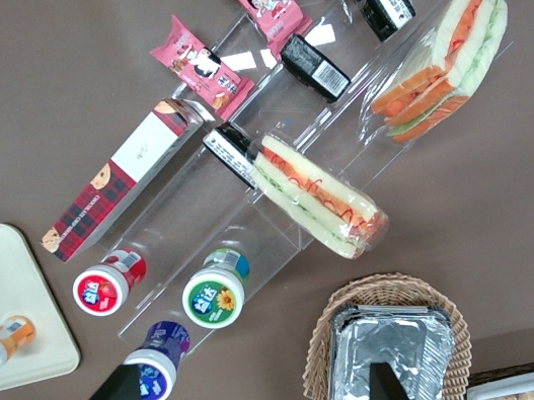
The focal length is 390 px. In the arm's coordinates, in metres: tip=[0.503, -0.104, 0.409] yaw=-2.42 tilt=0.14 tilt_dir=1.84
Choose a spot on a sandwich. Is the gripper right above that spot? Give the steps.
Sandwich: at (450, 65)
Where the gripper would land: (295, 194)
Error right in the picture ≈ 0.122 m
Error up in the picture ≈ 0.134 m
Picture right, in the arm's axes = (cos(yaw), sin(yaw)) = (cos(-2.42), sin(-2.42)) = (-0.751, -0.661)
Picture up, in the arm's axes = (-sin(yaw), cos(yaw)) = (0.661, -0.751)
Move = error right × picture right + error up × picture up = 0.122 × (-0.751, -0.661) + 0.134 × (0.661, -0.751) = (-0.003, -0.181) m
New position = tip + move = (0.503, -0.104) + (-0.003, -0.181) = (0.500, -0.285) m
Length of the move = √((-0.003)² + (-0.181)²) = 0.181 m
Lined up (within 0.02 m)? 0.181 ≥ 0.02, so no
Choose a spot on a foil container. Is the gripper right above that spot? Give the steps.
Foil container: at (389, 339)
Where the gripper would land: (295, 194)
Error right in the picture ≈ 0.132 m
Error up in the picture ≈ -0.197 m
Picture right, in the arm's axes = (cos(yaw), sin(yaw)) = (cos(-2.42), sin(-2.42)) = (-0.751, -0.661)
Picture up, in the arm's axes = (-sin(yaw), cos(yaw)) = (0.661, -0.751)
Move = error right × picture right + error up × picture up = 0.132 × (-0.751, -0.661) + (-0.197) × (0.661, -0.751) = (-0.229, 0.061) m
New position = tip + move = (0.503, -0.104) + (-0.229, 0.061) = (0.274, -0.043) m
Length of the move = √((-0.229)² + 0.061²) = 0.237 m
Lined up (within 0.02 m)? 0.237 ≥ 0.02, so no
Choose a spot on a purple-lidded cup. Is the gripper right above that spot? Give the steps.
Purple-lidded cup: at (157, 363)
Where the gripper would land: (295, 194)
Error right in the picture ≈ -0.134 m
Error up in the picture ≈ -0.134 m
Picture right, in the arm's axes = (cos(yaw), sin(yaw)) = (cos(-2.42), sin(-2.42)) = (-0.751, -0.661)
Picture up, in the arm's axes = (-sin(yaw), cos(yaw)) = (0.661, -0.751)
Move = error right × picture right + error up × picture up = -0.134 × (-0.751, -0.661) + (-0.134) × (0.661, -0.751) = (0.012, 0.189) m
New position = tip + move = (0.503, -0.104) + (0.012, 0.189) = (0.515, 0.085) m
Length of the move = √(0.012² + 0.189²) = 0.189 m
Lined up (within 0.02 m)? 0.189 ≥ 0.02, so no
